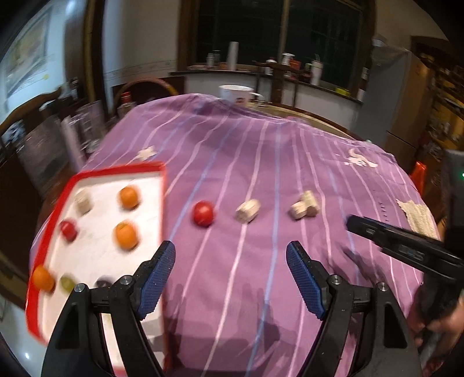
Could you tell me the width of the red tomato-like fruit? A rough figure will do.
approximately 3 centimeters
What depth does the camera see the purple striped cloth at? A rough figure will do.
approximately 35 centimeters
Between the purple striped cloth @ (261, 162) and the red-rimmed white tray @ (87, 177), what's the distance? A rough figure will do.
approximately 35 centimeters
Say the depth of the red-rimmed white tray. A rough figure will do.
approximately 26 centimeters
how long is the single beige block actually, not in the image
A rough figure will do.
approximately 4 centimeters
